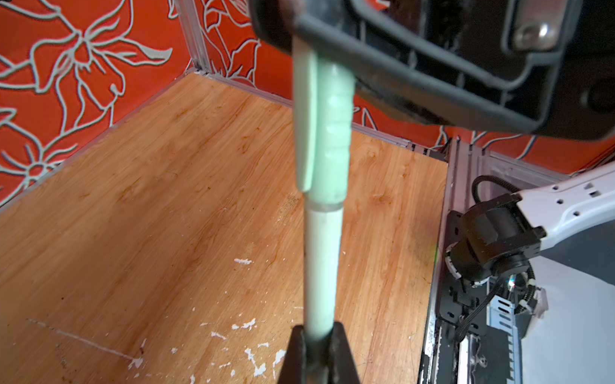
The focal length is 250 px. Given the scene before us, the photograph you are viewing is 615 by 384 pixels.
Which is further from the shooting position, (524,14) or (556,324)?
(556,324)

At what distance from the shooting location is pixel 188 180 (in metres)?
0.50

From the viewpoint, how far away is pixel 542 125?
0.237 feet

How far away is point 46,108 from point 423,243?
73.3cm

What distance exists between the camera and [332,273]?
0.08 meters

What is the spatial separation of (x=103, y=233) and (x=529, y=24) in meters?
0.55

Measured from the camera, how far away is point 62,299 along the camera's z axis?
1.218 ft

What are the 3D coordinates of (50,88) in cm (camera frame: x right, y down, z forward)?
(-47.5, -17.9, 47.7)

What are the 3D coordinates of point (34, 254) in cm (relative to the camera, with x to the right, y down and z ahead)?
(-42.8, 9.2, 40.7)

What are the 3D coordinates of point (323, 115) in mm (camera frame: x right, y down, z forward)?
(4, -18, 65)

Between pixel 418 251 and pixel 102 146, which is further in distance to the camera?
pixel 102 146

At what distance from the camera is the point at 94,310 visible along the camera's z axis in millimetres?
365

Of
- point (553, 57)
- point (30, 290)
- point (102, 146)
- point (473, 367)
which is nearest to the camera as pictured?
point (553, 57)

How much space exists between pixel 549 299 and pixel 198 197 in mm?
618

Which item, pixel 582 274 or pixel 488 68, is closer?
pixel 488 68

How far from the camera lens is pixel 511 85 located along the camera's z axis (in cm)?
6.5

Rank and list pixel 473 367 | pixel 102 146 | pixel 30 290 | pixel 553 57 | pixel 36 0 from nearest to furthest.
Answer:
1. pixel 553 57
2. pixel 473 367
3. pixel 30 290
4. pixel 36 0
5. pixel 102 146

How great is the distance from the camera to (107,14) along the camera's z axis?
51.9cm

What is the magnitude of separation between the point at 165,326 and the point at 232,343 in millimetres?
98

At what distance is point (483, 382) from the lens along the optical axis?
0.33 metres

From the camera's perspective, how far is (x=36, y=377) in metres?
0.32

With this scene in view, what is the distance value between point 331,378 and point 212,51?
0.84m
